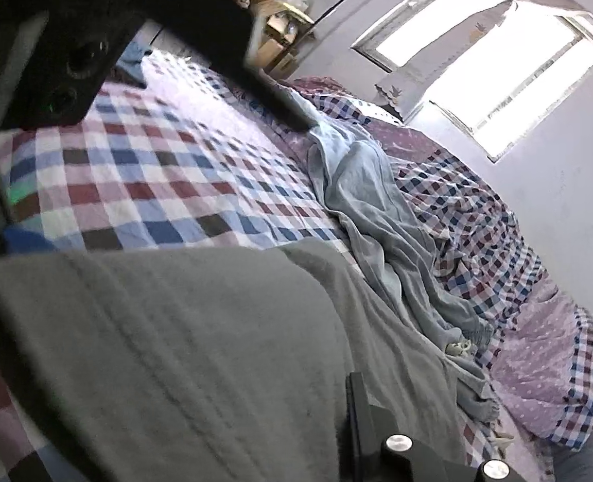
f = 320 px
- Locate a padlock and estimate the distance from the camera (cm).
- The camera can't see the padlock from here.
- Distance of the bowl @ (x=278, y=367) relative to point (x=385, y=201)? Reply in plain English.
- I can't spot any bowl.
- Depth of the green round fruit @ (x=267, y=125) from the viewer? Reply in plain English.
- I'd need a view that shows the green round fruit, and this one doesn't.
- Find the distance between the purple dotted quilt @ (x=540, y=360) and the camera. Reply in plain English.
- In this image, the depth of the purple dotted quilt @ (x=540, y=360) is roughly 58.1 centimetres.
